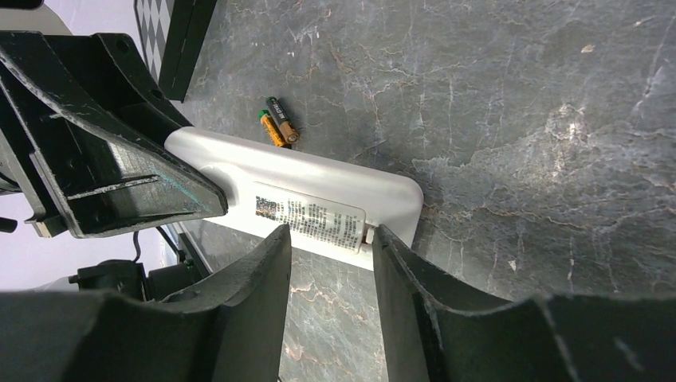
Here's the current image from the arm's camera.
Along the camera's viewing axis, the spot at pixel (41, 143) is 16.0 cm out.
Of the spot at pixel (190, 278) and the spot at pixel (371, 303), the camera is farther from the spot at pixel (190, 278).
Along the camera's viewing axis, the spot at pixel (420, 19) is 14.8 cm out.
Judging by eye, the spot at pixel (371, 142) is 18.2 cm from the camera.
The estimated depth of the spot at pixel (64, 162) from the camera is 16.8 cm.
The camera is separated from the spot at pixel (119, 128) by 16.0 cm.
